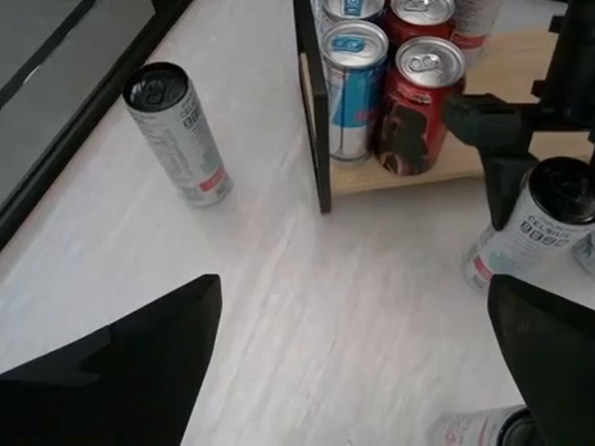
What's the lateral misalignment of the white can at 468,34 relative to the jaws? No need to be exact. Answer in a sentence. To line the gripper up with the white can at 468,34, it needs to move 0.15 metres to the right.
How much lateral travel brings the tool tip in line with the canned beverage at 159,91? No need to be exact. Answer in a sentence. The arm's lateral step to align the jaws with the canned beverage at 159,91 is 0.13 metres to the left.
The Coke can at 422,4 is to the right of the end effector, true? yes
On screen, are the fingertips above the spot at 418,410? Yes.
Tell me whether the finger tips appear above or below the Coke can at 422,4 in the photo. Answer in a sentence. The finger tips appear below the Coke can at 422,4 in the photo.
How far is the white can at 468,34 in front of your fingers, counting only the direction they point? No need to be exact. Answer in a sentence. The approach-axis offset between the TCP and the white can at 468,34 is 0.38 metres.
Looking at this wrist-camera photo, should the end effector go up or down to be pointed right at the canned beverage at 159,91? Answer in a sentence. To line up on the canned beverage at 159,91, the camera view shows the gripper should go up.
